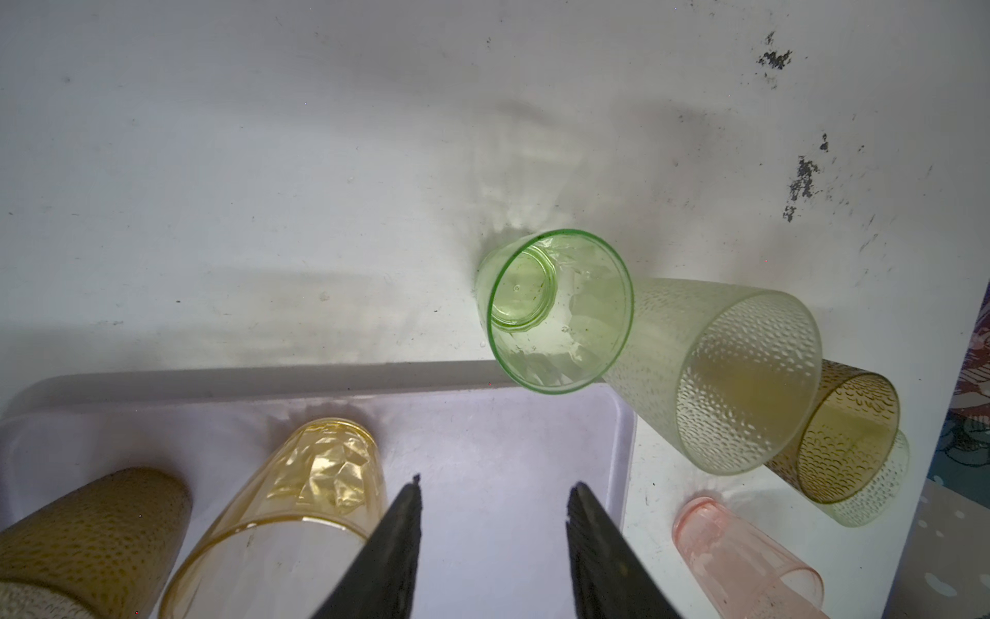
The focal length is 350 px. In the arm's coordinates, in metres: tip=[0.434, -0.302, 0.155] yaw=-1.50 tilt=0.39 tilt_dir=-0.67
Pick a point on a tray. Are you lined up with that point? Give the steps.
Tray: pixel (500, 448)
Going straight down, the gripper lands at: (432, 346)
Offset right in the picture ≈ 0.045 m
Offset up in the picture ≈ -0.074 m
Picture right, in the arm's axes = (cos(yaw), sin(yaw)) = (cos(-1.50), sin(-1.50)) = (0.071, -0.997)
Picture up, in the arm's axes = (-sin(yaw), cos(yaw)) = (0.997, 0.071)
Move = offset right * picture right + offset up * picture up = 0.045 * (0.071, -0.997) + (-0.074) * (0.997, 0.071) = (-0.071, -0.050) m
Target = tip + move = (0.434, -0.302) + (-0.071, -0.050) = (0.363, -0.352) m
Distance to move = sqrt((-0.071)^2 + (-0.050)^2) = 0.087 m
Lined up (within 0.02 m)? 0.087 >= 0.02, so no
